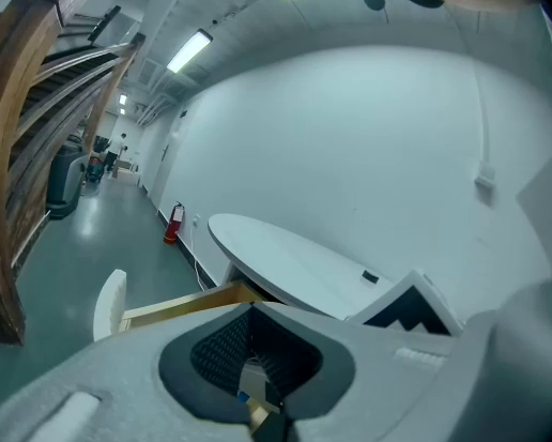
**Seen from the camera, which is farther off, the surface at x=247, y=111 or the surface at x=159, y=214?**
the surface at x=159, y=214

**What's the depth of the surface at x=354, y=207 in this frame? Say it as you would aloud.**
seventy-four centimetres

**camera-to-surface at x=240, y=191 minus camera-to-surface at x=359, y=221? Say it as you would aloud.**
forty-six centimetres

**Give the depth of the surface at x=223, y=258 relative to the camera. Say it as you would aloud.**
one hundred seventeen centimetres

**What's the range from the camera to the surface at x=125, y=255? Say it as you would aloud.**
one hundred six centimetres

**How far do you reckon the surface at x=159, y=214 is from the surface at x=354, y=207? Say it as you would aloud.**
two hundred fifty-seven centimetres

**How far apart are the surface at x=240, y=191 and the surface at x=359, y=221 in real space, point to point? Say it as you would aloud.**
eighty-three centimetres

